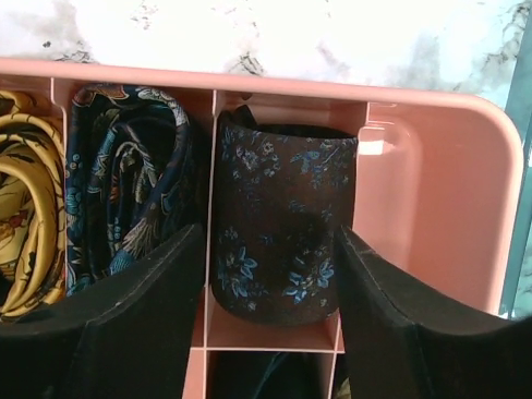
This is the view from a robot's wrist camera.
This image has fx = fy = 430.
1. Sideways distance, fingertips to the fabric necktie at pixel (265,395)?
0.2 cm to the left
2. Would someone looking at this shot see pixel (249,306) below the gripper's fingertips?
yes
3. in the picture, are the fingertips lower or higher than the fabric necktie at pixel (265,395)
higher
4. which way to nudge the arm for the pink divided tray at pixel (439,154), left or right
right
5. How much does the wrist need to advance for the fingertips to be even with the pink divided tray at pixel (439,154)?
7.8 cm
